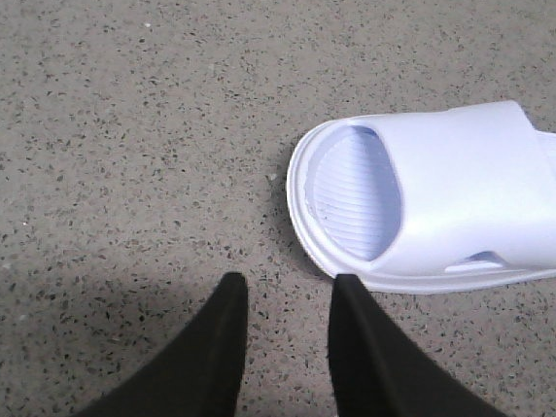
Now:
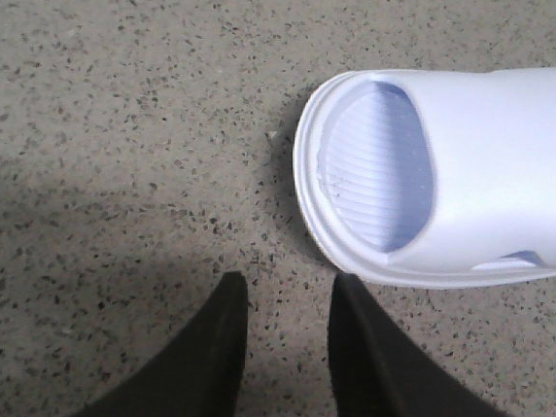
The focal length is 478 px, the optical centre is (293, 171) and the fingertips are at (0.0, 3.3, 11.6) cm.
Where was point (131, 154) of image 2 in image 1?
[159, 199]
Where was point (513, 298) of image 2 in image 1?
[495, 301]
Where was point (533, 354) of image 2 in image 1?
[517, 348]
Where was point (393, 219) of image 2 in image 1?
[374, 235]
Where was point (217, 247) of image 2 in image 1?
[231, 269]
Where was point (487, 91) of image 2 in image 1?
[442, 124]
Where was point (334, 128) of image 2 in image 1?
[319, 165]
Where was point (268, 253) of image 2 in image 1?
[274, 271]
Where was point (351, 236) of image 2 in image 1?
[339, 250]
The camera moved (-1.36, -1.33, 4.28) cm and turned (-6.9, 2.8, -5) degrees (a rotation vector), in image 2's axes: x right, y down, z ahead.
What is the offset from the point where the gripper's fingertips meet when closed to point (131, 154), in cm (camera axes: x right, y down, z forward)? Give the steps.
Match in image 1: (159, 199)
Lens distortion: small
Without the rotation = (159, 199) rotated by (6.9, -2.8, 5) degrees = (134, 128)
Disparity in y = 128 - 154 = -26 px
Pixels from centre = 128 - 171 = -43 px
Depth = (focal length * move down - pixels from centre * move ahead) / disparity = (478 * (-1.33) - (-43) * 4.28) / (-26) = (-635.74 - (-184.04)) / (-26) = -451.7 / (-26) = 17.4 cm
Right of the camera = (x - centre x) * depth / focal length = (131 - 293) * 17.4 / 478 = -5.9 cm
Down from the camera = (y - centre y) * depth / focal length = (154 - 171) * 17.4 / 478 = -0.6 cm
Offset = (right, down, depth) - fingertips = (-5.9, -0.6, 17.4) - (0.0, 3.3, 11.6) = (-5.9, -3.9, 5.8) cm
Between the fingers? no
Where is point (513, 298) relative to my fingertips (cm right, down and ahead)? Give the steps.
Match in image 1: (495, 301)
Lens distortion: small
Without the rotation = (495, 301) rotated by (6.9, -2.8, 5) degrees = (454, 254)
Disparity in x = 454 - 513 = -59 px
Pixels from centre = 454 - 293 = 161 px
Depth = (focal length * move right - pixels from centre * move ahead) / disparity = (478 * (-1.36) - 161 * 4.28) / (-59) = (-650.08 - 689.08) / (-59) = -1339.16 / (-59) = 22.7 cm
Right of the camera = (x - centre x) * depth / focal length = (513 - 293) * 22.7 / 478 = 10.4 cm
Down from the camera = (y - centre y) * depth / focal length = (298 - 171) * 22.7 / 478 = 6.0 cm
Offset = (right, down, depth) - fingertips = (10.4, 6.0, 22.7) - (0.0, 3.3, 11.6) = (10.4, 2.7, 11.1) cm
Between the fingers? no
